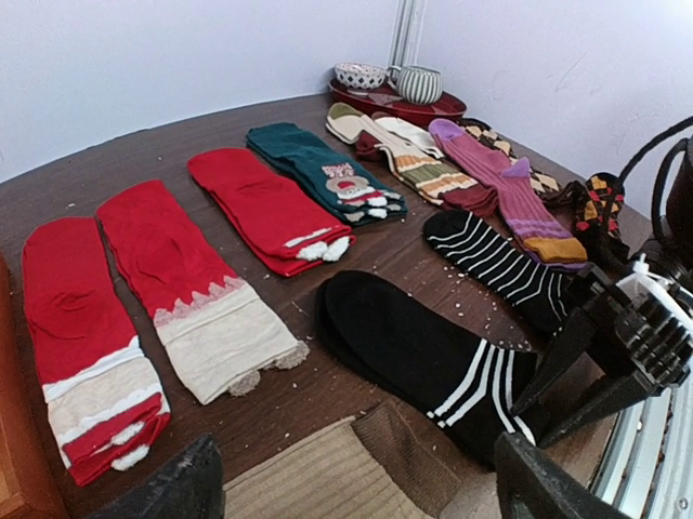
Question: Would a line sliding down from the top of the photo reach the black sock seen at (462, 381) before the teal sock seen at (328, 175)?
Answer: No

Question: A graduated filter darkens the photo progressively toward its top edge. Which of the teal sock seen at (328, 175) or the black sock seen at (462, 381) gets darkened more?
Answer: The teal sock

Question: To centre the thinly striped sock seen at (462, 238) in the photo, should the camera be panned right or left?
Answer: Right

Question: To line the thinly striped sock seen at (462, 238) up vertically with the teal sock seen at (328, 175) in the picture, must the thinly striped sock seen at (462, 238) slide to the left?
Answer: Yes

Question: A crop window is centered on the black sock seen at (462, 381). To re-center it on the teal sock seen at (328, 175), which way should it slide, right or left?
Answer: Left

